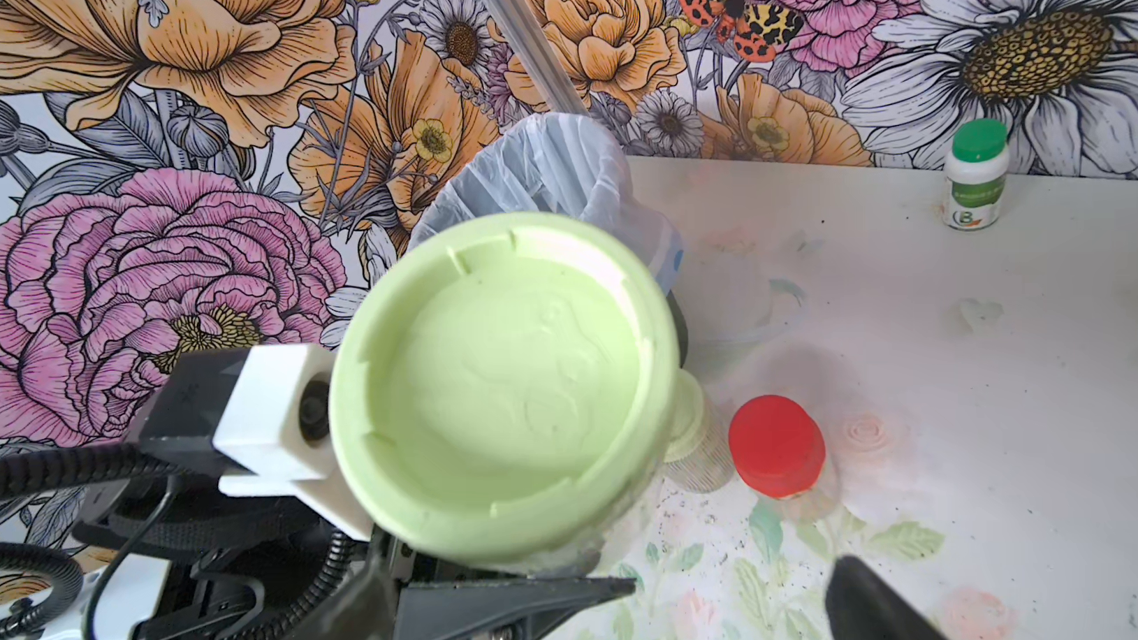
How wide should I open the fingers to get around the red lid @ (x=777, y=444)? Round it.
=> 0.07 m
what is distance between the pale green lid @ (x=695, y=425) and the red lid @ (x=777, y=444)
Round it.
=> 0.07 m
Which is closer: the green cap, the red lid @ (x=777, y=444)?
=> the red lid
